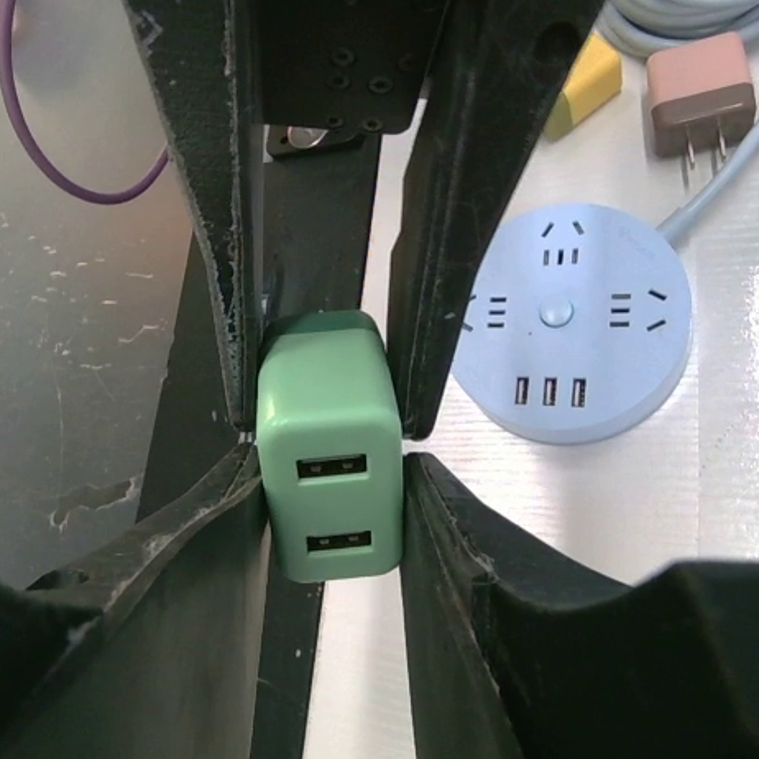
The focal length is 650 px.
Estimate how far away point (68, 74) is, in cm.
57.1
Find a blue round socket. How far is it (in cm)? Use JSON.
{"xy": [574, 329], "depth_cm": 27.9}
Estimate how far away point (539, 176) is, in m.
0.338
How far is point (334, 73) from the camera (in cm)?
14.1
